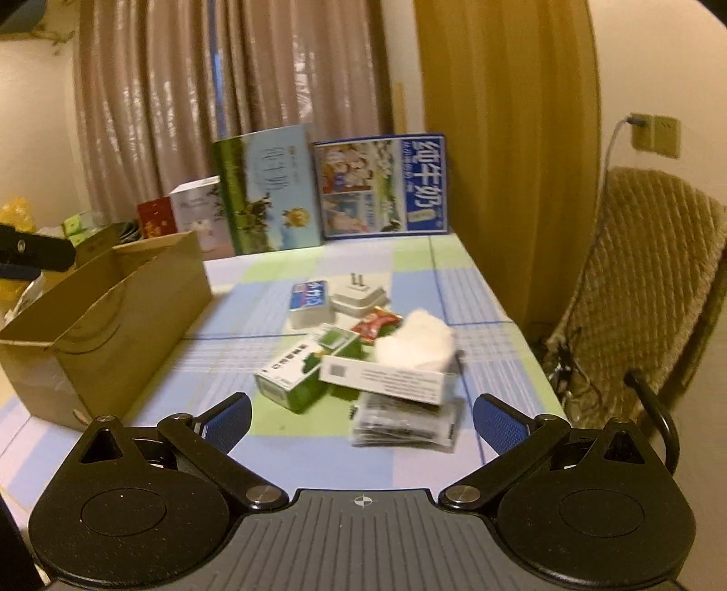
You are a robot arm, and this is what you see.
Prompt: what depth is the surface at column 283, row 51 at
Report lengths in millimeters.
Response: 1216mm

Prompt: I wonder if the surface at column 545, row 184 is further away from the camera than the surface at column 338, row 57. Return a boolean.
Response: false

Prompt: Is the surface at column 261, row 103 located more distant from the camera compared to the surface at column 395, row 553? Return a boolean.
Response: true

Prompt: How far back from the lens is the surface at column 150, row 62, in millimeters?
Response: 1151mm

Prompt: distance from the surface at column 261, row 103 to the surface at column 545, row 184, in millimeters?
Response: 1303mm

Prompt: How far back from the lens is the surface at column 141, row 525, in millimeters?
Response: 40mm

